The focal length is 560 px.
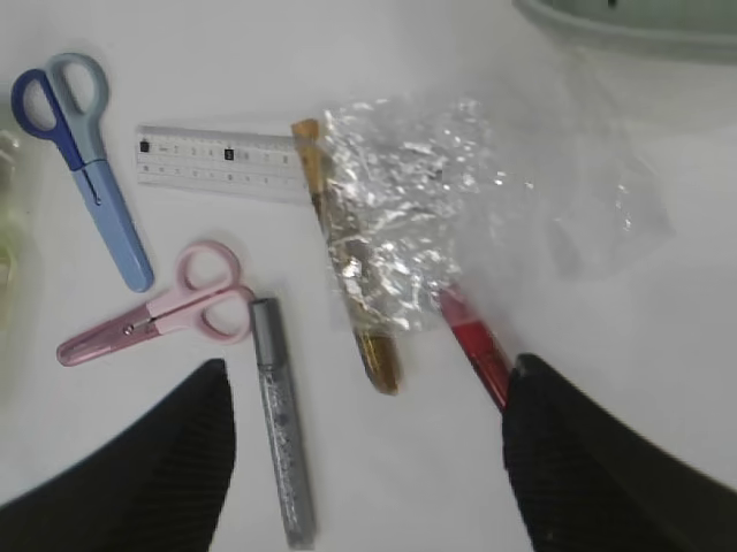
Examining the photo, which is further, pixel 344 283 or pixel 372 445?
pixel 372 445

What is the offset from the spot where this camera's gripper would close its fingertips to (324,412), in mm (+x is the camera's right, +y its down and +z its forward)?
(-22, 54, 164)

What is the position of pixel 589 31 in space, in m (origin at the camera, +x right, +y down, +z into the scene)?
(0.084, -0.086, 0.220)

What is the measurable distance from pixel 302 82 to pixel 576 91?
0.385ft

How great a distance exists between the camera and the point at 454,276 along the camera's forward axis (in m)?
0.254

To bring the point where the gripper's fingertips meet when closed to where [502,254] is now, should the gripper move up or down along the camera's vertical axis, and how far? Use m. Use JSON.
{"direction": "up", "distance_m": 0.025}

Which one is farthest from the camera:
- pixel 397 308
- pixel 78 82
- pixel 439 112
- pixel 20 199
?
pixel 20 199

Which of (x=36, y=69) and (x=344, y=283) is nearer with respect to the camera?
(x=344, y=283)

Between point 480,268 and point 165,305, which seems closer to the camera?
point 480,268

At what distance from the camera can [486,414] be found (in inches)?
10.34

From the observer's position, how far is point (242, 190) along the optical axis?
270 millimetres

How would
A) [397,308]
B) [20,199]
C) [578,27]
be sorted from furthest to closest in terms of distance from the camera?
[20,199]
[397,308]
[578,27]

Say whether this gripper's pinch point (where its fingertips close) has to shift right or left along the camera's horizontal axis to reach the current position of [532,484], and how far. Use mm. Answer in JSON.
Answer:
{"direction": "right", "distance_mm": 30}

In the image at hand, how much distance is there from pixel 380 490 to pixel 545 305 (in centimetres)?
12.6

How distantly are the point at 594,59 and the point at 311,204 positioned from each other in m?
0.133

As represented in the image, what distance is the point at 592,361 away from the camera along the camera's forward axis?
24.5 cm

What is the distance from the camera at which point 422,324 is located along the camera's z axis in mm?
262

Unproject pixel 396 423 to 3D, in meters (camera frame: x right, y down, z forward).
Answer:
(0.012, 0.082, 0.276)

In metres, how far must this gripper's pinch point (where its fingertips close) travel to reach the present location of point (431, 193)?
0.141

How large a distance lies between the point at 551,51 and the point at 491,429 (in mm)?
167

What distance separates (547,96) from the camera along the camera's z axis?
229 mm

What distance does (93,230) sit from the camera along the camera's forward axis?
0.303 metres

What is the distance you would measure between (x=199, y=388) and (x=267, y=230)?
0.591 feet

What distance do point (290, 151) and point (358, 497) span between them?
0.176 metres

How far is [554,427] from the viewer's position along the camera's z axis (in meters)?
0.092

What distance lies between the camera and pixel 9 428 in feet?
1.151

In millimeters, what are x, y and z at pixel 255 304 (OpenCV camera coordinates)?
(-56, 24, 274)
